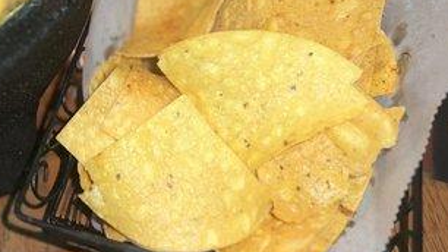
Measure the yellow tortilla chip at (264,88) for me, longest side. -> 0.098 metres
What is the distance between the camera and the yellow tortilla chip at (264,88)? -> 0.532 metres
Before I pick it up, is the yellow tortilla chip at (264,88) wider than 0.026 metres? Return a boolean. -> true
